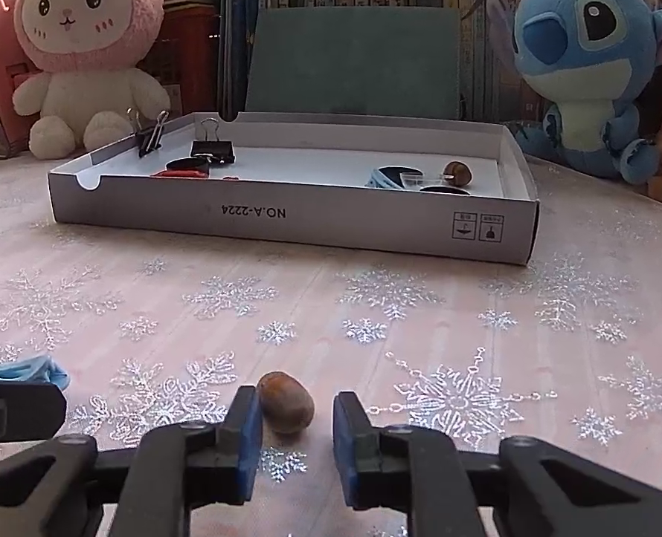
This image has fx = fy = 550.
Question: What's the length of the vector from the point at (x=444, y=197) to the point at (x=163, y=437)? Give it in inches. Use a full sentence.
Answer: Measured point to point, the point at (x=444, y=197) and the point at (x=163, y=437) are 8.4 in apart.

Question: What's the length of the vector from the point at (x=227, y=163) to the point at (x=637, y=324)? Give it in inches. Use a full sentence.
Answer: Measured point to point, the point at (x=227, y=163) and the point at (x=637, y=324) are 13.4 in apart.

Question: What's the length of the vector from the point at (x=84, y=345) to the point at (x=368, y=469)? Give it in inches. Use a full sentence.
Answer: Measured point to point, the point at (x=84, y=345) and the point at (x=368, y=469) are 6.6 in apart.

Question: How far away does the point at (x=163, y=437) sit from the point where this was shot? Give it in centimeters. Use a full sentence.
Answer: From the viewpoint of this photo, the point at (x=163, y=437) is 8.9 cm away.

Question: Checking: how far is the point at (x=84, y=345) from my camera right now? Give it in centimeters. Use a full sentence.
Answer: The distance from the camera to the point at (x=84, y=345) is 21.7 cm.

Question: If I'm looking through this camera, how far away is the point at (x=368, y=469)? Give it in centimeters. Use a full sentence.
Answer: The camera sees the point at (x=368, y=469) at a depth of 9.3 cm.

